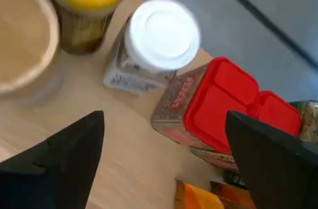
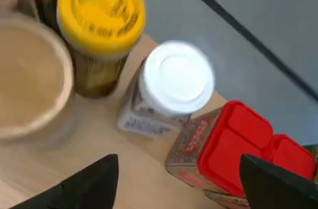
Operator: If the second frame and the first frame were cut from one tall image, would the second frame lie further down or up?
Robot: up
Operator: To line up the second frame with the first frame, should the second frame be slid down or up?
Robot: up
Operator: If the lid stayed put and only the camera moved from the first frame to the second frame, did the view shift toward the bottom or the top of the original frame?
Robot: the top
